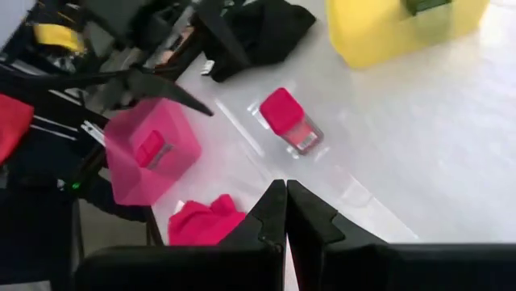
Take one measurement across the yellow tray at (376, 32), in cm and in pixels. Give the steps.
True size ≈ 17.0 cm
Opposite edges: (330, 33), (463, 33)
Size in the image = 463 − 330 = 133 px
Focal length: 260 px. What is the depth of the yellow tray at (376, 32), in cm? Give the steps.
Distance = focal length × true size ÷ size in the image = 260 × 17.0 ÷ 133 = 33.2 cm
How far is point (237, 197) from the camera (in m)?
0.434
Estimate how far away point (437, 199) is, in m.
0.290
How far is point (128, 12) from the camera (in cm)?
22.5
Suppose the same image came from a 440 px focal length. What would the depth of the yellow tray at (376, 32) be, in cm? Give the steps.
Distance = focal length × true size ÷ size in the image = 440 × 17.0 ÷ 133 = 56.2 cm
